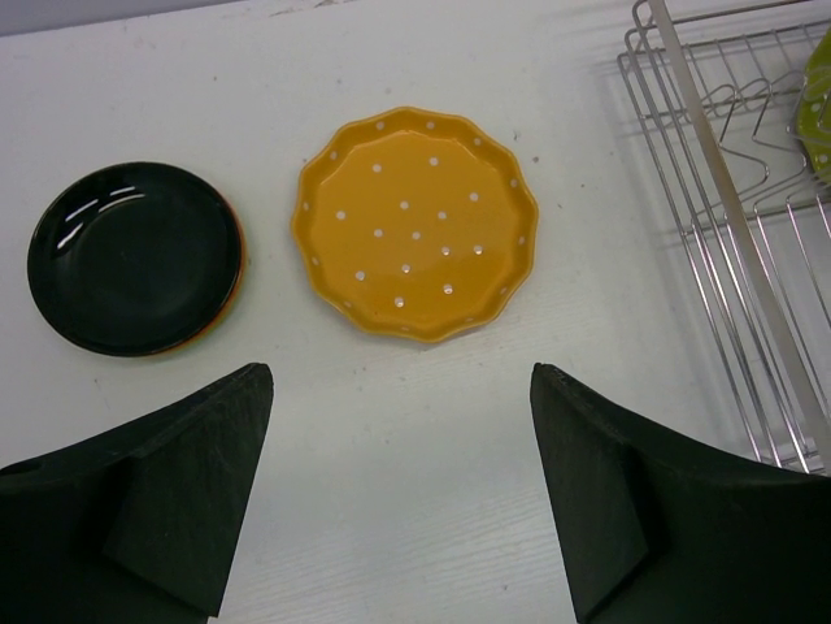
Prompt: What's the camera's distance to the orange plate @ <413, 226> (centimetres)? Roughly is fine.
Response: 41

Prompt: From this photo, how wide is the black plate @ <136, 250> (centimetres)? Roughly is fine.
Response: 15

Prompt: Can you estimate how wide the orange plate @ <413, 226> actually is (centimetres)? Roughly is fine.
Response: 19

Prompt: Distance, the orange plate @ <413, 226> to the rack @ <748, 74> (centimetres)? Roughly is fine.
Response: 36

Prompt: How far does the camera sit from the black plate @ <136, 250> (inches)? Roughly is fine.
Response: 15

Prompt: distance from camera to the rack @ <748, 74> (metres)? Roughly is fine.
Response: 0.48

